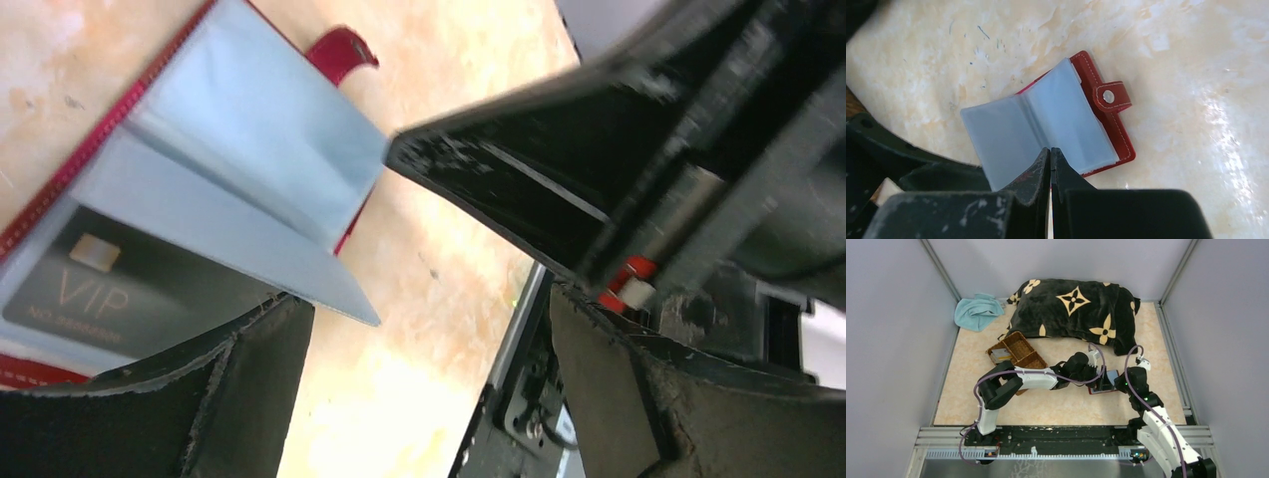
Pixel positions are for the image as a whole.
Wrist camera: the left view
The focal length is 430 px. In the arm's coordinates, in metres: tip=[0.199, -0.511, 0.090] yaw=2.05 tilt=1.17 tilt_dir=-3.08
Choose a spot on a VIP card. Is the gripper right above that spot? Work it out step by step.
VIP card: at (110, 289)
Going straight down, the gripper lands at: (320, 295)
Offset right in the picture ≈ -0.083 m
Offset up in the picture ≈ 0.001 m
Picture right, in the arm's axes = (cos(yaw), sin(yaw)) = (cos(2.05), sin(2.05)) = (-0.461, 0.887)
Picture up, in the arm's axes = (-sin(yaw), cos(yaw)) = (-0.887, -0.461)
Move = offset right × picture right + offset up × picture up = -0.083 × (-0.461, 0.887) + 0.001 × (-0.887, -0.461) = (0.037, -0.074) m
Goal = tip + move = (0.199, -0.511) + (0.037, -0.074) = (0.236, -0.585) m
Distance to move = √(0.037² + (-0.074)²) = 0.083 m
Lined up (within 0.02 m)? 0.083 ≥ 0.02, so no
